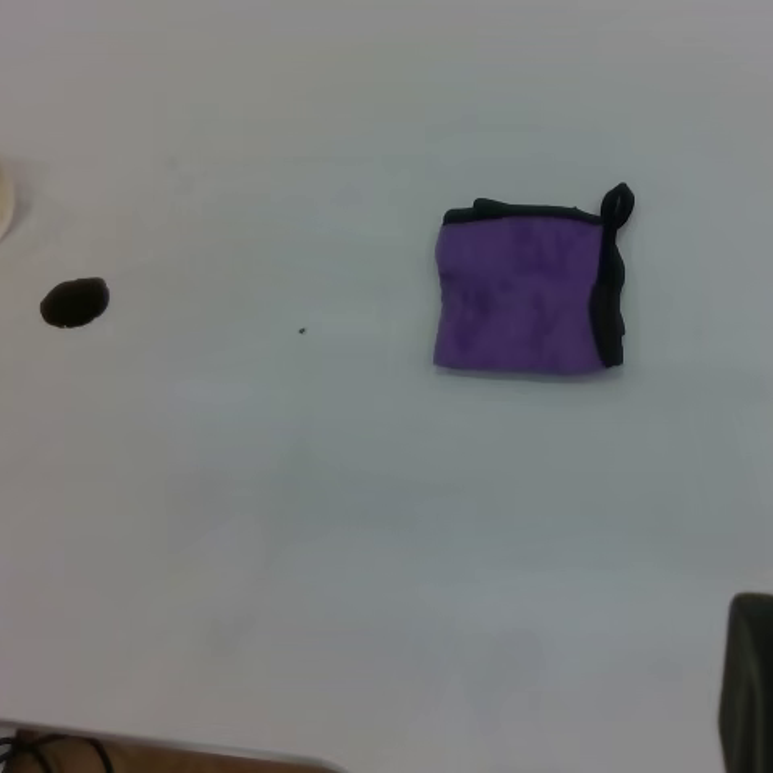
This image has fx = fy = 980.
I need the width of the stain at (x=78, y=301). I need it in cm. Reply in plain English. I'd put it at 4.3 centimeters.
